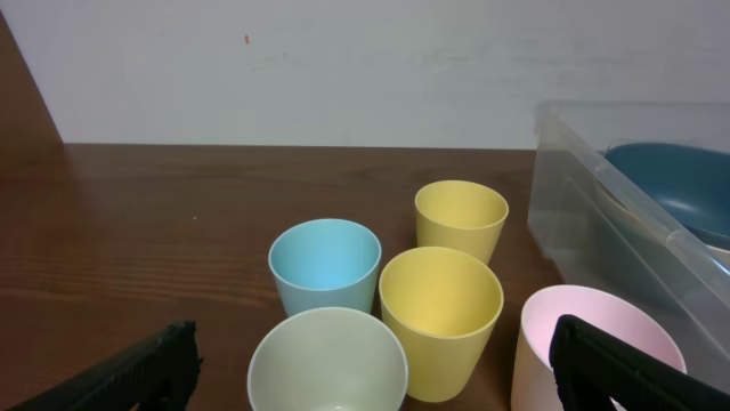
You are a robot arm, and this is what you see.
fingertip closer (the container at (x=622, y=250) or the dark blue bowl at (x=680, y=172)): the container
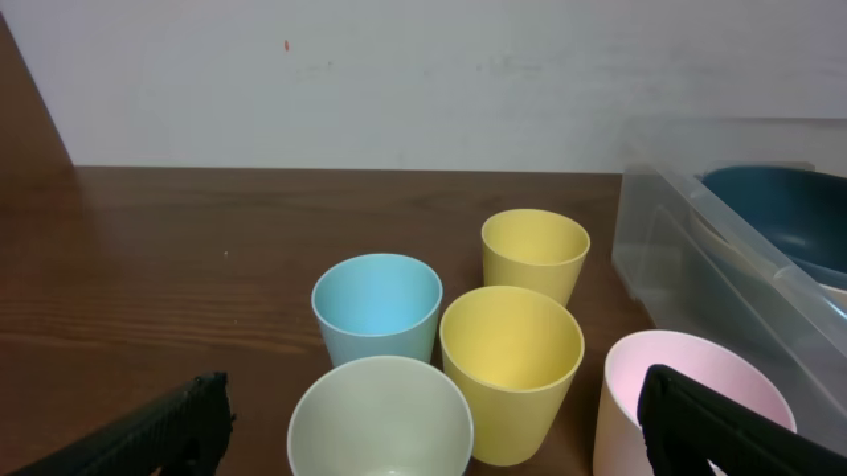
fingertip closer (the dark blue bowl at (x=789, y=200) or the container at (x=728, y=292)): the container
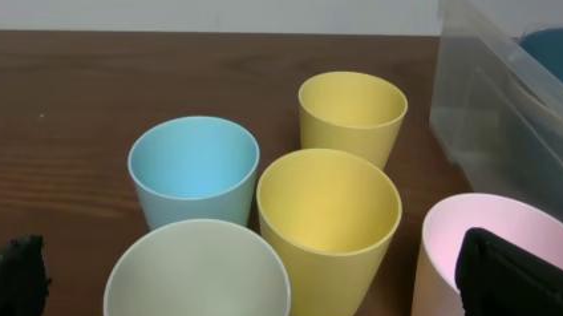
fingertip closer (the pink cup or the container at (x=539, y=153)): the pink cup
